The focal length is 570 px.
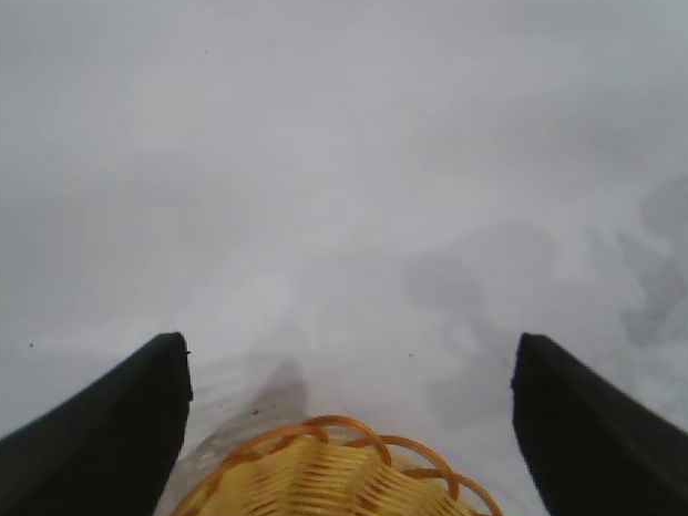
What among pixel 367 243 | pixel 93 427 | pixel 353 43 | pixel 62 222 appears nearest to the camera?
pixel 93 427

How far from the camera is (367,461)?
0.737 ft

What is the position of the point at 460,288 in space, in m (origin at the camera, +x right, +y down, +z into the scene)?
(0.064, 0.017, 0.312)

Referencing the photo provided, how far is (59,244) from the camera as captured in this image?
24.7 centimetres

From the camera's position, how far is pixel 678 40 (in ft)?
1.507

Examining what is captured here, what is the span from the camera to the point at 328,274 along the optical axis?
0.288 meters

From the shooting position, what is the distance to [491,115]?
0.360 metres

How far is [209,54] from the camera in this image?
0.303 m

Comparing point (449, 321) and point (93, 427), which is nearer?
point (93, 427)

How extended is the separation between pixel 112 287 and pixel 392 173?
0.158 m

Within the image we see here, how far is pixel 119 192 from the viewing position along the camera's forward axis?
0.863 ft

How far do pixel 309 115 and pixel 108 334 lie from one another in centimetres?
15.3

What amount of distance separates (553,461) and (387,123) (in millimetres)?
259

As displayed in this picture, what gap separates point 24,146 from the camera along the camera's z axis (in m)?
0.254

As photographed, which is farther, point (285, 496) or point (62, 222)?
point (62, 222)

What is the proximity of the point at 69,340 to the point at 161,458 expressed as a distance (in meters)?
0.159

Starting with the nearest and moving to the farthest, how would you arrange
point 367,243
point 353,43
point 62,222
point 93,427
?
1. point 93,427
2. point 62,222
3. point 367,243
4. point 353,43

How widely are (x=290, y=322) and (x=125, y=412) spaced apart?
0.603 feet

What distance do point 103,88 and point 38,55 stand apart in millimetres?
31

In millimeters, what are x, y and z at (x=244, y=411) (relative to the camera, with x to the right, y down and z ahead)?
(-43, 67, 253)

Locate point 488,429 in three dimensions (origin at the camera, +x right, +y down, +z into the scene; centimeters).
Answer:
(7.2, 8.6, 28.8)

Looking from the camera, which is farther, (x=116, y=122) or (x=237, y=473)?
(x=116, y=122)

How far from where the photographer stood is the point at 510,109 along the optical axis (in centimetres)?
36.7
